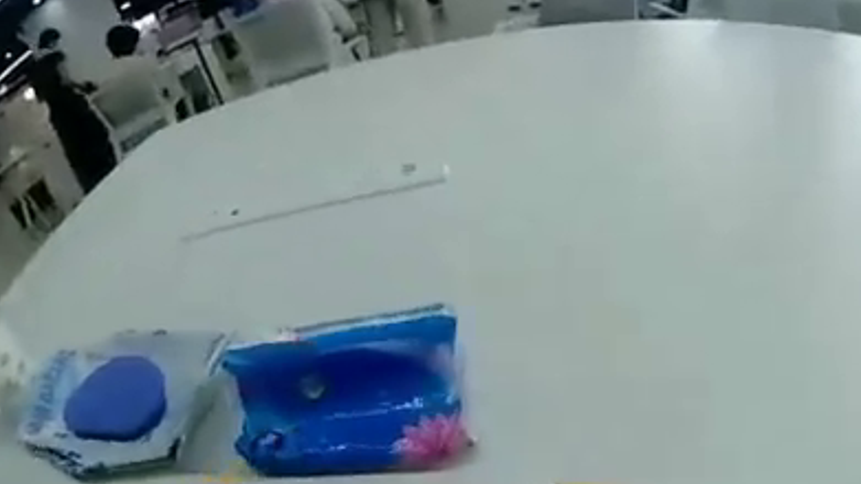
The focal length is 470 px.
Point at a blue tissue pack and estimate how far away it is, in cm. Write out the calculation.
Location: (346, 394)
Opposite edges: (336, 321), (360, 471)
Span in pixels = √((360 - 336)² + (471 - 321)²) = 152 px
Actual span ≈ 7.8 cm
Distance = focal length · actual span / span in pixels = 470 · 7.8 / 152 = 24.1 cm
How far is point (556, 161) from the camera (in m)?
0.40
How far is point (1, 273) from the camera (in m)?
3.06
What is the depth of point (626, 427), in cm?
20.1
